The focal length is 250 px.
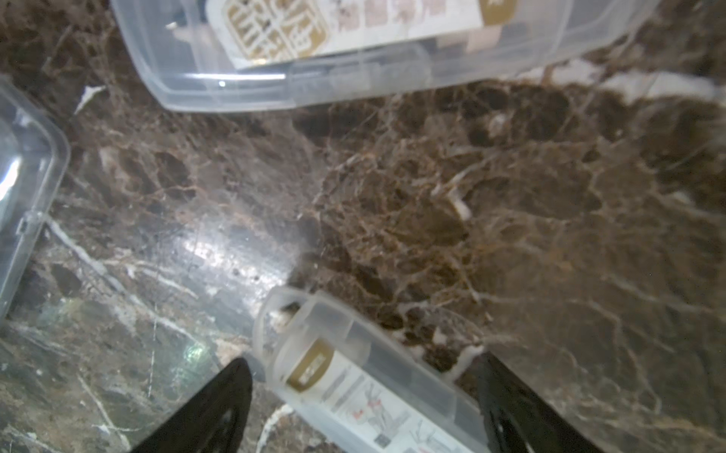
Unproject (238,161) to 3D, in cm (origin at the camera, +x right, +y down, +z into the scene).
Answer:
(-4.5, -2.2, 9.3)

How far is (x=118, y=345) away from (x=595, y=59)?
0.722 feet

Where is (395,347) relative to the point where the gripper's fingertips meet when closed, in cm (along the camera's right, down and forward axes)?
(1.3, -0.4, 0.8)

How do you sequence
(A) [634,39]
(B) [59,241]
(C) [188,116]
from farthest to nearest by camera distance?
(B) [59,241] > (C) [188,116] > (A) [634,39]

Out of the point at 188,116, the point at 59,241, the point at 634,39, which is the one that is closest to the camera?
the point at 634,39

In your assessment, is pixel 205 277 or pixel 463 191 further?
pixel 205 277

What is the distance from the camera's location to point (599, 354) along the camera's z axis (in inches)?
3.61

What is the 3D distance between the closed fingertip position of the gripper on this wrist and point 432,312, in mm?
33

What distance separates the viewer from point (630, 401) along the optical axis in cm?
9.5

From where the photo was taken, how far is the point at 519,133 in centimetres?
7.7

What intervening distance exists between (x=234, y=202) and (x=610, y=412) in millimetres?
163

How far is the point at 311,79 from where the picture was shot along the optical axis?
0.067m

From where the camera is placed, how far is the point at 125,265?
11.4 centimetres

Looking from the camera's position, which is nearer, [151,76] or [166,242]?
[151,76]

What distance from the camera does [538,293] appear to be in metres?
0.089

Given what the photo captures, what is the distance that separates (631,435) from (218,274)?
0.574 ft

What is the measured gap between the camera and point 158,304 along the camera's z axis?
117mm

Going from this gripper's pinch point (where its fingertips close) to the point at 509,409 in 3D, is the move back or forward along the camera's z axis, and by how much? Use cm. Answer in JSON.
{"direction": "back", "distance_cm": 2.3}

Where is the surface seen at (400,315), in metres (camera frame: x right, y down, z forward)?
(0.015, 0.033, 0.100)

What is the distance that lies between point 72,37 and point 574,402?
0.225 metres

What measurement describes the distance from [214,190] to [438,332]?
10.1 cm

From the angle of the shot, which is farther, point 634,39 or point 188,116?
point 188,116

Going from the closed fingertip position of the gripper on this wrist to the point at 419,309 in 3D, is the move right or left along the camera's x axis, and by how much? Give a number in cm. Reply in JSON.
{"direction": "right", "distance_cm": 2.2}

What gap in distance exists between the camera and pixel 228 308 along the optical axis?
0.111 metres

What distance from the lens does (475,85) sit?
7.6 cm

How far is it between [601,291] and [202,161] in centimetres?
14.8

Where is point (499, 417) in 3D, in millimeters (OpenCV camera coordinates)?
(43, 56, 79)
